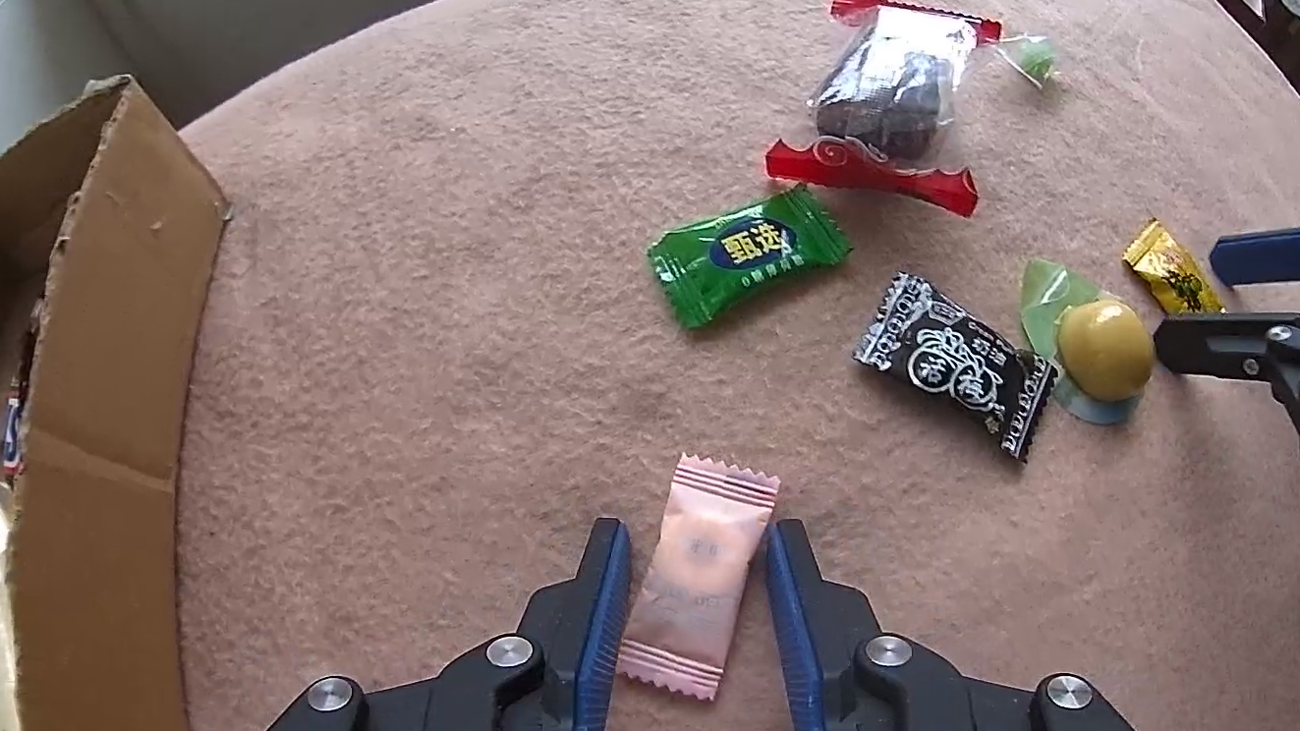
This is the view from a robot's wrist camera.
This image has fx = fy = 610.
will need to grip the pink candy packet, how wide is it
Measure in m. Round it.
0.02 m
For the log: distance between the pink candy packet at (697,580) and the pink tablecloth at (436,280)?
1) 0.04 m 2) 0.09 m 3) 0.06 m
2
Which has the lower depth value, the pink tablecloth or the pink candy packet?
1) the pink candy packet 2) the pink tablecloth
1
